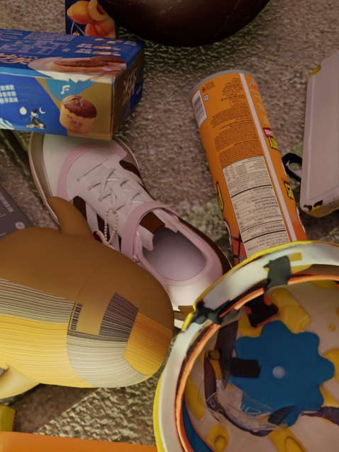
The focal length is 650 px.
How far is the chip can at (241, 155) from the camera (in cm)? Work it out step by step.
Edges: (213, 73), (270, 248)
Physical size across the line of sight ≈ 18.7 cm
Size in the image = √((270 − 213)² + (248 − 73)²) = 184 px
Distance from the camera = focal length × physical size ÷ size in the image = 650 × 18.7 ÷ 184 = 66.1 cm
